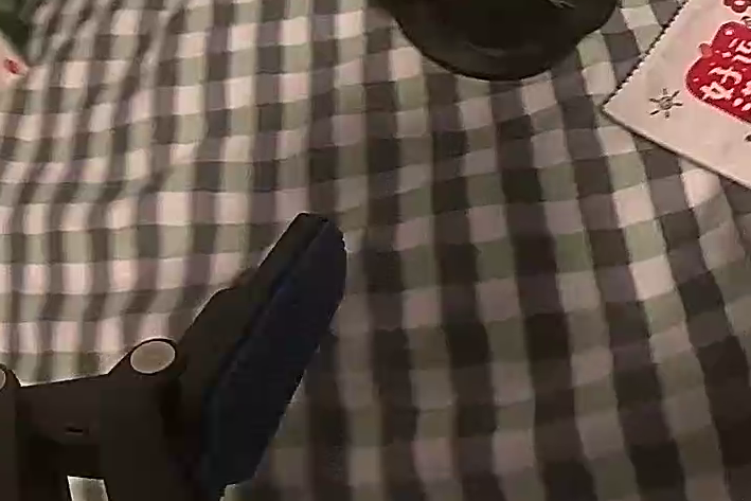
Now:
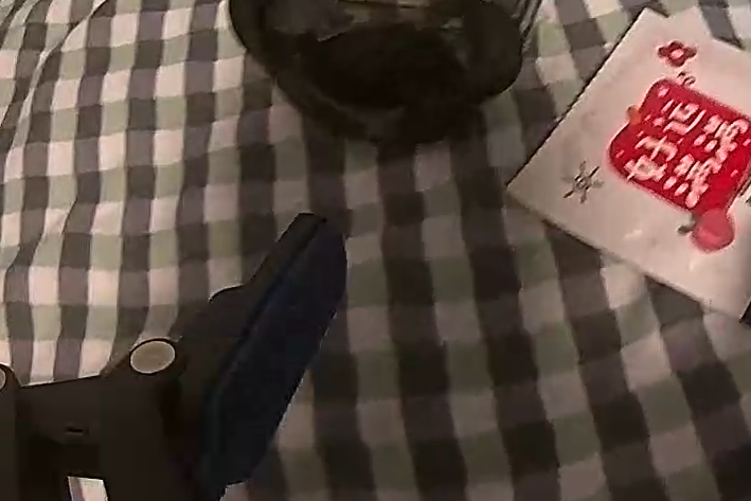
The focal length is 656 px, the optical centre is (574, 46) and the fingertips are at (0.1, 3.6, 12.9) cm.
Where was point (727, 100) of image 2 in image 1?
out of view
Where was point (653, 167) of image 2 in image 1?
[723, 90]
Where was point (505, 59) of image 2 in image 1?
[602, 5]
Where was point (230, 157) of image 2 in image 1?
[355, 92]
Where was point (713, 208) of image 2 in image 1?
out of view
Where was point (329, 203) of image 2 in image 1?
[446, 128]
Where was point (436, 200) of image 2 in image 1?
[543, 120]
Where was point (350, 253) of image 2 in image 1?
[468, 165]
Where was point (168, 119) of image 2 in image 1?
[295, 63]
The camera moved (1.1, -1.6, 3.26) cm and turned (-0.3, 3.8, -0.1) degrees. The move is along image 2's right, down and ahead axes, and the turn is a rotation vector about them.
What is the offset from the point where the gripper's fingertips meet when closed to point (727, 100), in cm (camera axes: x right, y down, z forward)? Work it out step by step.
Same point in image 1: out of view, so can't triangulate
Depth by eye ≈ 15.4 cm
Right of the camera = (x - centre x) * depth / focal length = (727 - 574) * 15.4 / 656 = 3.6 cm
Down from the camera = (y - centre y) * depth / focal length = (100 - 46) * 15.4 / 656 = 1.3 cm
Offset = (right, down, depth) - fingertips = (3.6, 1.3, 15.4) - (0.1, 3.6, 12.9) = (3.5, -2.3, 2.5) cm
Between the fingers? no
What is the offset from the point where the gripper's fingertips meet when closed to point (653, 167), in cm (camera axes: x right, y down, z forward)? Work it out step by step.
Same point in image 1: (723, 90)
Lens distortion: small
With the camera's turn undone = (723, 90) rotated by (0.3, -3.8, 0.1) degrees = (678, 86)
Parallax in y = 86 - 167 = -81 px
Pixels from centre = 86 - 46 = 40 px
Depth = (focal length * move down - pixels from centre * move ahead) / parallax = (656 * (-1.6) - 40 * 3.26) / (-81) = (-1049.6 - 130.4) / (-81) = -1180 / (-81) = 14.6 cm
Right of the camera = (x - centre x) * depth / focal length = (653 - 574) * 14.6 / 656 = 1.8 cm
Down from the camera = (y - centre y) * depth / focal length = (167 - 46) * 14.6 / 656 = 2.7 cm
Offset = (right, down, depth) - fingertips = (1.8, 2.7, 14.6) - (0.1, 3.6, 12.9) = (1.7, -0.9, 1.7) cm
Between the fingers? no
